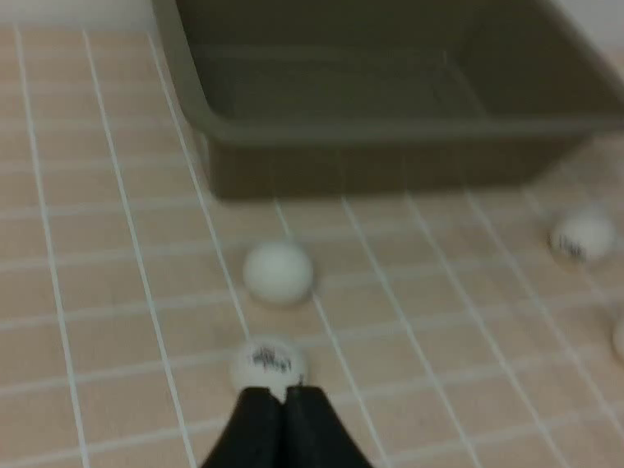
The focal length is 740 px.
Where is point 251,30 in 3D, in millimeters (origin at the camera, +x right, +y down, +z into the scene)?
(-46, -155, 571)

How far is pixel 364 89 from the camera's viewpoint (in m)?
0.630

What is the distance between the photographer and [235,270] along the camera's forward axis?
0.452 metres

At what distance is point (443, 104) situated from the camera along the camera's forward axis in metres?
0.646

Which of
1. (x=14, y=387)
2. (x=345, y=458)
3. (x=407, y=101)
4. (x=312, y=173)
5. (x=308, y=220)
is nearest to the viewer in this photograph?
(x=345, y=458)

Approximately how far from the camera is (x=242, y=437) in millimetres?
96

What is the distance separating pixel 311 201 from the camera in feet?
1.683

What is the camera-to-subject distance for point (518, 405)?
43.8cm

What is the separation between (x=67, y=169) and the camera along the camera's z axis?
1.554 feet

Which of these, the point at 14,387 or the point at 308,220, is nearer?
the point at 14,387

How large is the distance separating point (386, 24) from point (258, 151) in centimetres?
24.5

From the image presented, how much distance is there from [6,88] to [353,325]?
29.2 cm

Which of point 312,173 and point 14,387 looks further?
point 312,173

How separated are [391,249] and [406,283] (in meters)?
0.030

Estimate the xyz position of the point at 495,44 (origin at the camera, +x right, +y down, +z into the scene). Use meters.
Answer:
(0.148, -0.153, 0.619)

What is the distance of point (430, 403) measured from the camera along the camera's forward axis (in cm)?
42.1

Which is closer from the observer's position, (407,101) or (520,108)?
(520,108)

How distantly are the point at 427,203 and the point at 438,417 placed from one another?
181 millimetres

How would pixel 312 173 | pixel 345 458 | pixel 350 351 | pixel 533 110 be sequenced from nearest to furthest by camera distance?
pixel 345 458
pixel 350 351
pixel 312 173
pixel 533 110

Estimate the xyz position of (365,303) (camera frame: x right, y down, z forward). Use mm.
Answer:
(33, 43, 462)

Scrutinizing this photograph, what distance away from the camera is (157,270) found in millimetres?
435

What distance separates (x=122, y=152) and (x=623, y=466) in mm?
363

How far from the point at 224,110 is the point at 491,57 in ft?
0.744
